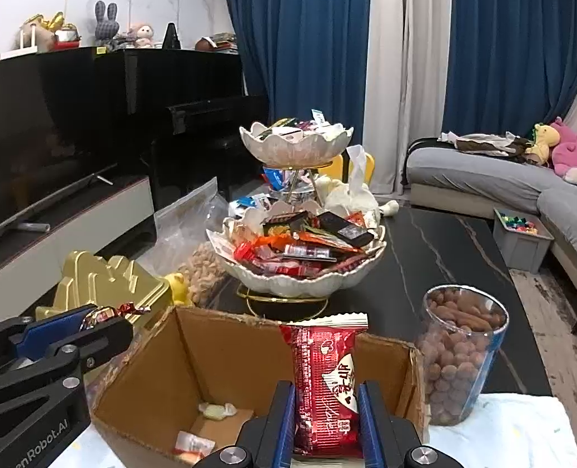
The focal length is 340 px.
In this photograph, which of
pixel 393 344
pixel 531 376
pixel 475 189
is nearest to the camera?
pixel 393 344

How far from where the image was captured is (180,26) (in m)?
2.210

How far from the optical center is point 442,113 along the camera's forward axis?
7.469 feet

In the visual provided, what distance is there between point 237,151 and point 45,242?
1.303 meters

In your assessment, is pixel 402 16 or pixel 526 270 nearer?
pixel 526 270

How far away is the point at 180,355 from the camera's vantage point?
329 mm

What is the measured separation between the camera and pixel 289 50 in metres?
2.347

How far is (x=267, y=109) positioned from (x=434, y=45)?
4.477 ft

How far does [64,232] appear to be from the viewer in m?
1.186

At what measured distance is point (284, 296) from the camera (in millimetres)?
472

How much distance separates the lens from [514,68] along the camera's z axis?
190.8cm

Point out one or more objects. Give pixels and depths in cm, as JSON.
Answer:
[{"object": "red packet", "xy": [327, 388], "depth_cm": 10.3}]

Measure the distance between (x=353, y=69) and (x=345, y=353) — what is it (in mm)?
2520

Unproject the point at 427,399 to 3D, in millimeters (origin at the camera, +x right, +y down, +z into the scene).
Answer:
(154, 181, 324)

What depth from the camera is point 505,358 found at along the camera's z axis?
16.51 inches

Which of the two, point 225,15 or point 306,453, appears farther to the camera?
point 225,15

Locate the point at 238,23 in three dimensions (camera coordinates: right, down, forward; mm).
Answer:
(-450, -1761, 2437)

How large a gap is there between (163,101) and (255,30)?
3.434 ft
